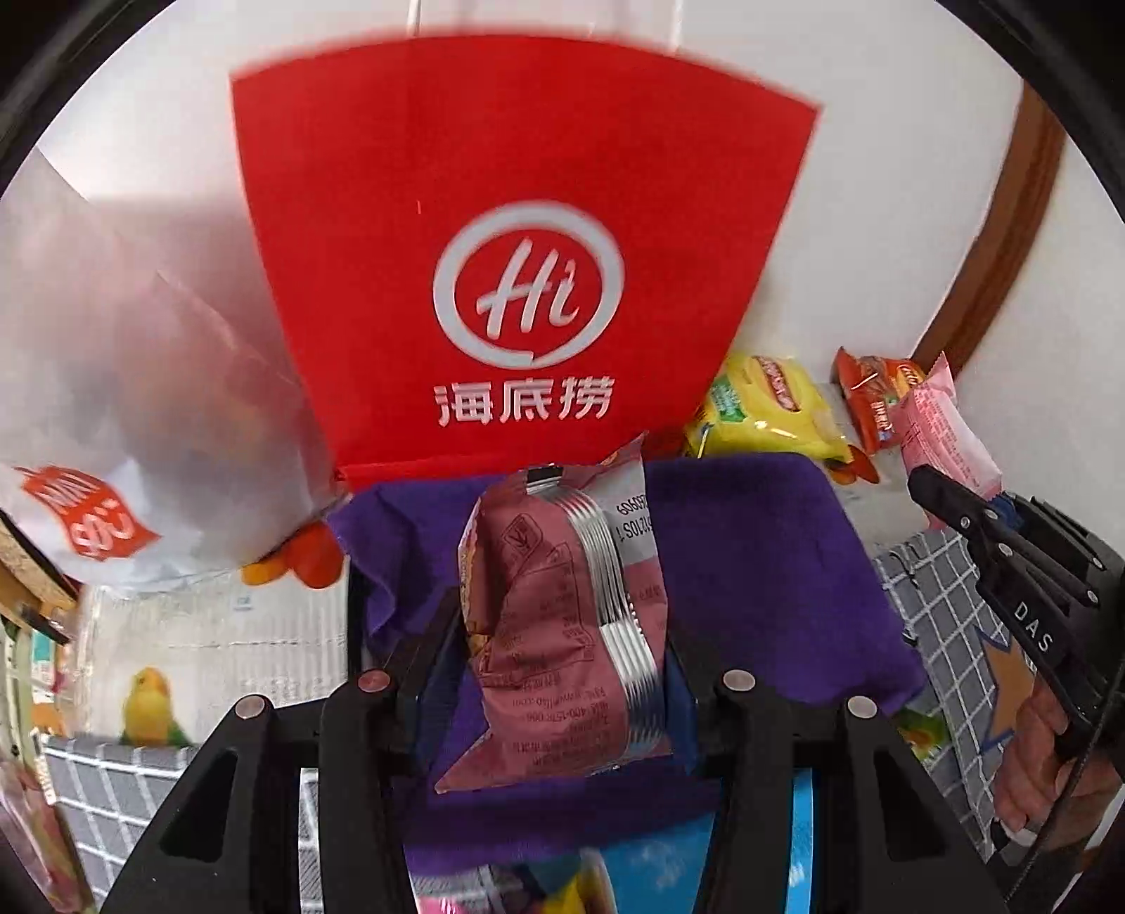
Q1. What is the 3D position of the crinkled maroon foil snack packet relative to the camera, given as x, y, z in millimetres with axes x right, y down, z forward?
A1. (2, 30, 87)

